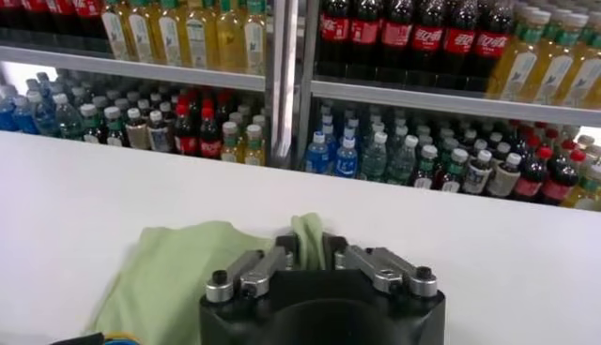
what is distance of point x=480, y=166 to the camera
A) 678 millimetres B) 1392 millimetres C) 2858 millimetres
A
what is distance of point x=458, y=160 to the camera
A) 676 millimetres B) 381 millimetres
A
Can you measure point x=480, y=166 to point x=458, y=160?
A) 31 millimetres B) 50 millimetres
B
